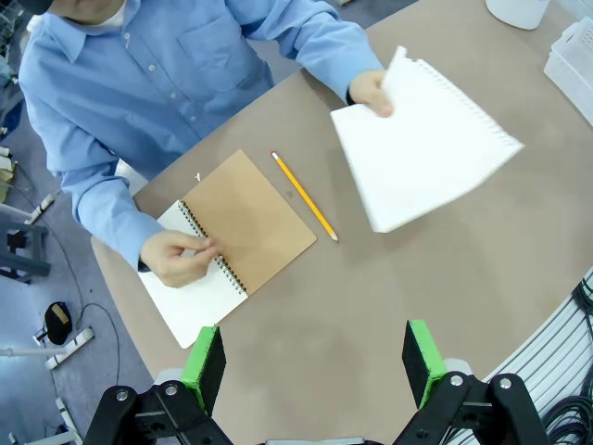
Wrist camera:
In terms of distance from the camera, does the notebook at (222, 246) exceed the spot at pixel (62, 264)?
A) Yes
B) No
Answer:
B)
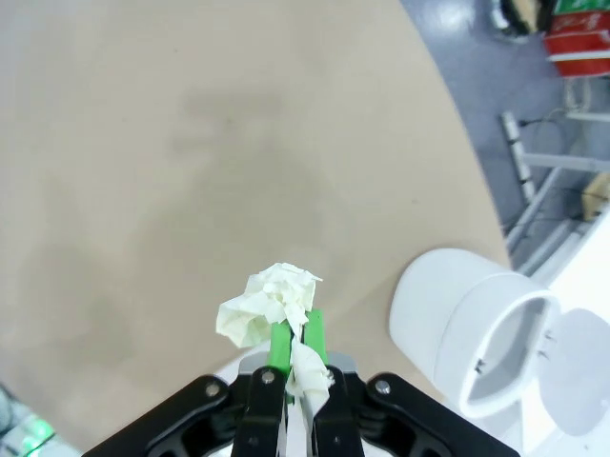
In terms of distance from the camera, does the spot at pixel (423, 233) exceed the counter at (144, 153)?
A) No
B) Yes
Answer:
B)
